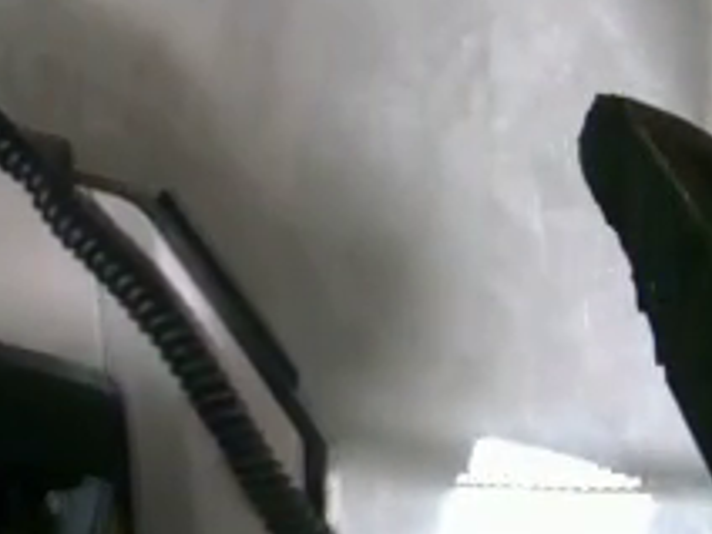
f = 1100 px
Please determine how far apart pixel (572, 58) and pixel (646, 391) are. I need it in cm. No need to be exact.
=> roughly 22 centimetres
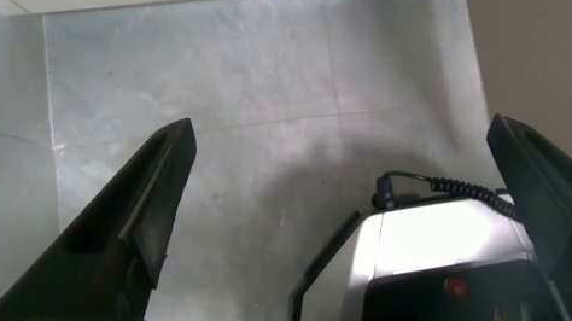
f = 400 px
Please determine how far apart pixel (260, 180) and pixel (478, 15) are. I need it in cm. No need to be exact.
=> roughly 51 centimetres
